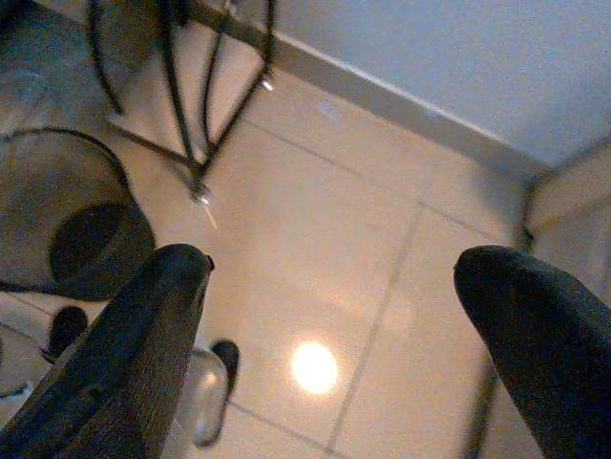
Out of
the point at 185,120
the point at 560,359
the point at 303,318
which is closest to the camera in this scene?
the point at 560,359

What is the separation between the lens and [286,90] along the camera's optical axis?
2.954ft

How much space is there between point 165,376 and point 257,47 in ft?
3.08

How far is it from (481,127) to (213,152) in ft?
1.99

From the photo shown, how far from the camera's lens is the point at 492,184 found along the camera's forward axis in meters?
0.91

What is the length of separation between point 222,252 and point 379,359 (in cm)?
38.1

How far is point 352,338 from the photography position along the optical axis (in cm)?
77.4

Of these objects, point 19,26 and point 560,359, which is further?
point 19,26

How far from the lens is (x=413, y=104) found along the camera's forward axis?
880mm

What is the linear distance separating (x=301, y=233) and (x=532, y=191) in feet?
1.89

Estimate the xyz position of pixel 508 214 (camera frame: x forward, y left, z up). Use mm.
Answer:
(900, -476, 25)

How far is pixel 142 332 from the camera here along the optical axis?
0.06 meters

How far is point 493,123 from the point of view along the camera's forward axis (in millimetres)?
856

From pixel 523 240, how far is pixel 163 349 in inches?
38.18

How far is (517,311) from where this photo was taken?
0.253 feet

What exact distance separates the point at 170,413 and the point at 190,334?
0.02 metres

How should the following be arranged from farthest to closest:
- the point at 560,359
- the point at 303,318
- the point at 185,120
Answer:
the point at 303,318 > the point at 185,120 > the point at 560,359

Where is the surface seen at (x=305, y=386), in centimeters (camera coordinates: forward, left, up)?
(73.5, 0.0, -30.7)

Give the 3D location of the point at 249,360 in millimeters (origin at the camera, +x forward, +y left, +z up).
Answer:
(733, 106, -256)

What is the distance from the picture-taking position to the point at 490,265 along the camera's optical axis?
3.39 inches

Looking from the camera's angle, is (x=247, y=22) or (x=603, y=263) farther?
(x=247, y=22)

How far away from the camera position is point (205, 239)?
798 mm

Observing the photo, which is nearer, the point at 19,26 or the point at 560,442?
the point at 560,442
